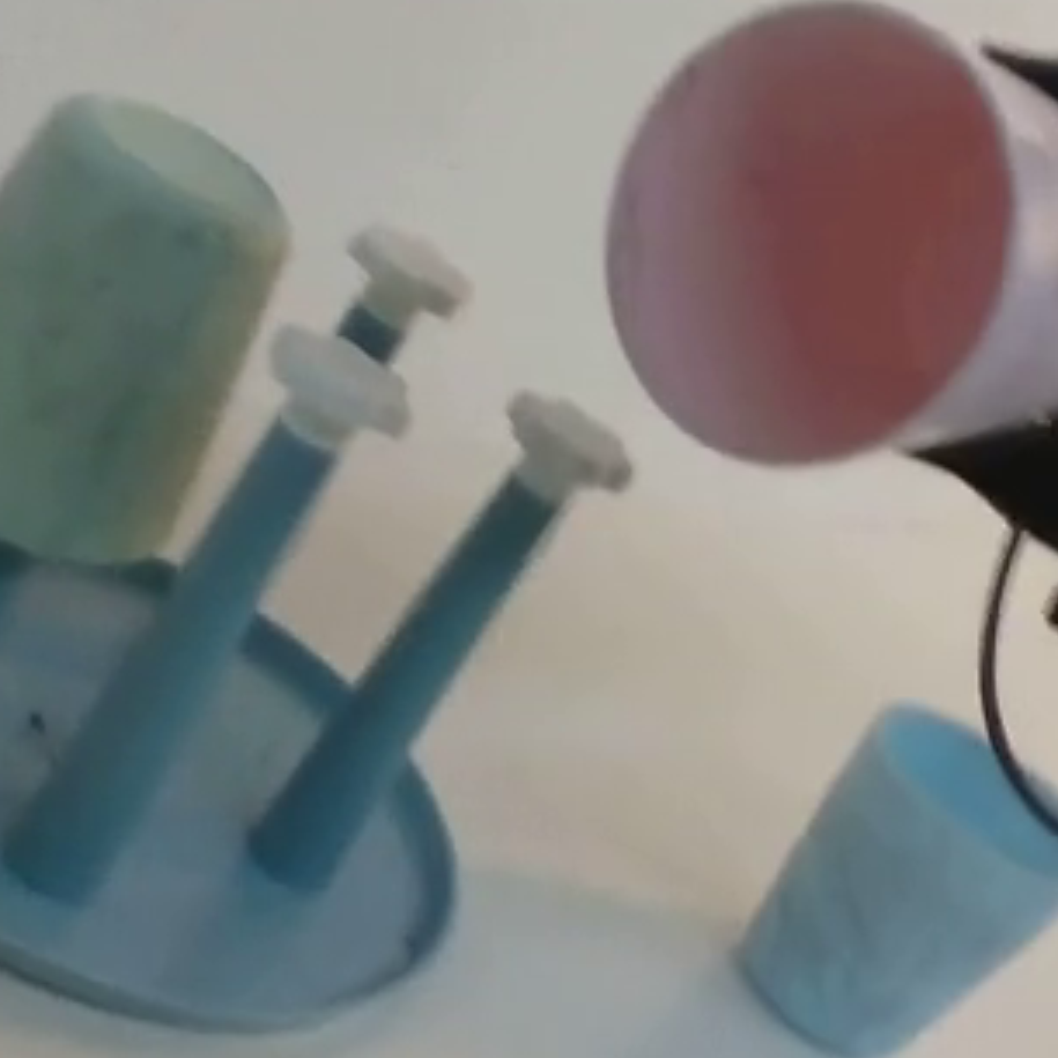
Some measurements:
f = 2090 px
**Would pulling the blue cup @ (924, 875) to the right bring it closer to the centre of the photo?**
no

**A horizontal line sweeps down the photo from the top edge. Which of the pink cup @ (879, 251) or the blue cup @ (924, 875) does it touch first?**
the pink cup

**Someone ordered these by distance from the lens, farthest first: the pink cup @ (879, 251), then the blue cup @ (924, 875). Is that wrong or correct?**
wrong

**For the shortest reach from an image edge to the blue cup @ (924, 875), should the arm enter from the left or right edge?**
right

